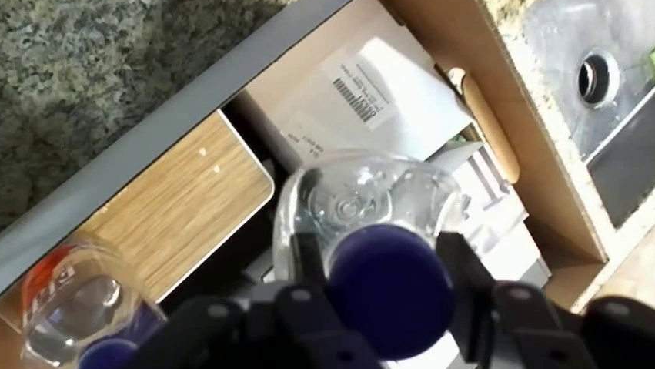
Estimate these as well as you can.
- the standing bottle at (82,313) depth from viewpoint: 278 millimetres
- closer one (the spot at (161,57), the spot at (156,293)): The spot at (156,293)
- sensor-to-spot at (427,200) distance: 194 millimetres
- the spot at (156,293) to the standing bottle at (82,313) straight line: 126 millimetres
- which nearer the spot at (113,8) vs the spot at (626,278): The spot at (113,8)
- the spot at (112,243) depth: 383 millimetres
